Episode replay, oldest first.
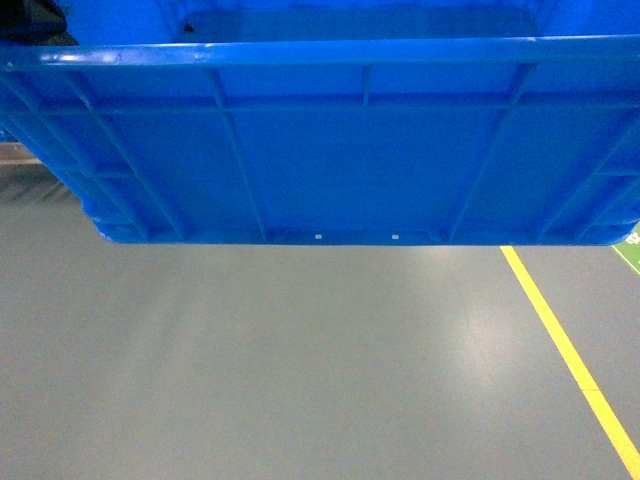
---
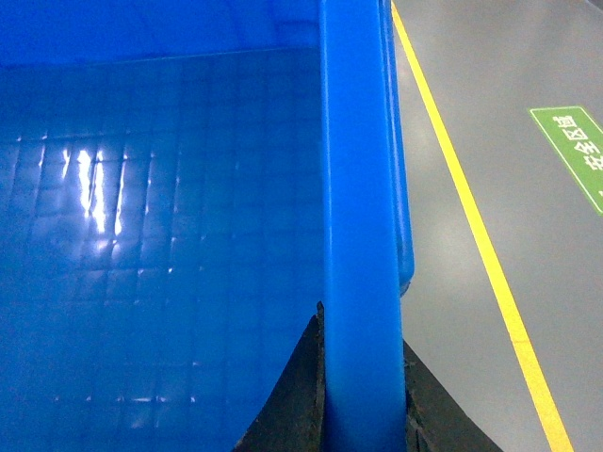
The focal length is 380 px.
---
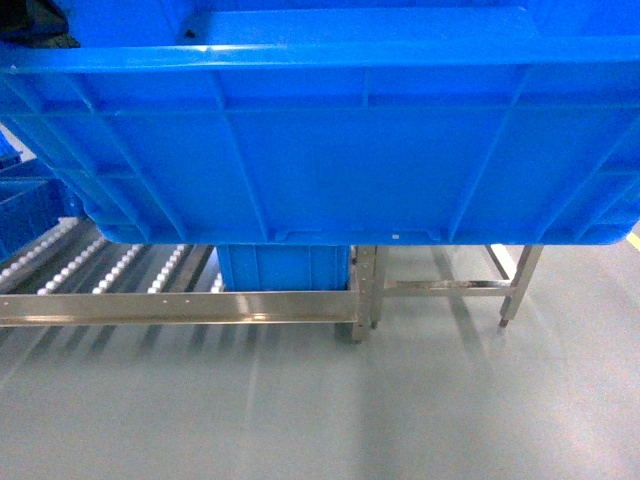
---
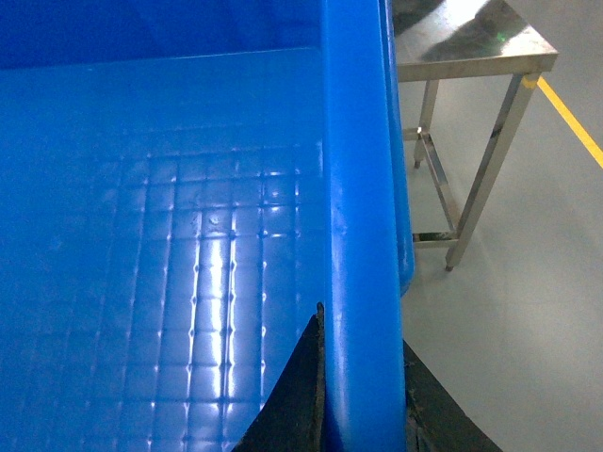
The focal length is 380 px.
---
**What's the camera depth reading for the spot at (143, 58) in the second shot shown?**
29.6 cm

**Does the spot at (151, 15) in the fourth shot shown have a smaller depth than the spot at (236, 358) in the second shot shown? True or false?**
false

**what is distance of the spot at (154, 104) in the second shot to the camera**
28.9 cm

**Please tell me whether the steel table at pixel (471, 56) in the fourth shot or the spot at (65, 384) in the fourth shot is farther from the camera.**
the steel table at pixel (471, 56) in the fourth shot

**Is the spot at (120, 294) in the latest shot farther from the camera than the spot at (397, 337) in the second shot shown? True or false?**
true

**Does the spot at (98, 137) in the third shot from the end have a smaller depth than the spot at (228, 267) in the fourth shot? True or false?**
false

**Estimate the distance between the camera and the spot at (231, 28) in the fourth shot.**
27.5 cm

